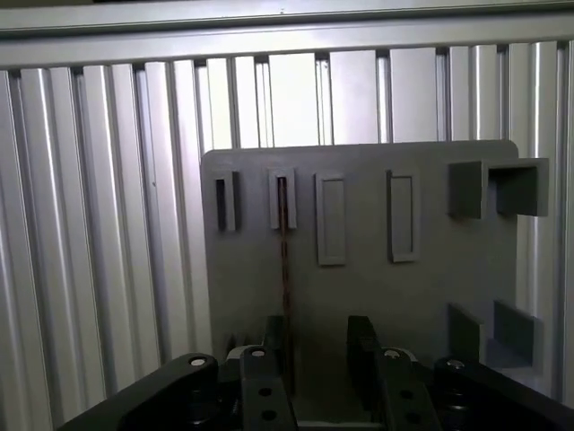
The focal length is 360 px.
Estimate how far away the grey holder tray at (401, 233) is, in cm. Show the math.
True span ≈ 20.4 cm
Opposite edges: (209, 288), (514, 276)
Span in the image = sqrt((514 - 209)^2 + (288 - 276)^2) = 305 px
Depth = focal length * true span / span in the image = 360 * 20.4 / 305 = 24.1 cm
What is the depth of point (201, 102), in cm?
23.1
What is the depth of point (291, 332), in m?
0.237
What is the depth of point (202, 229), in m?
0.236
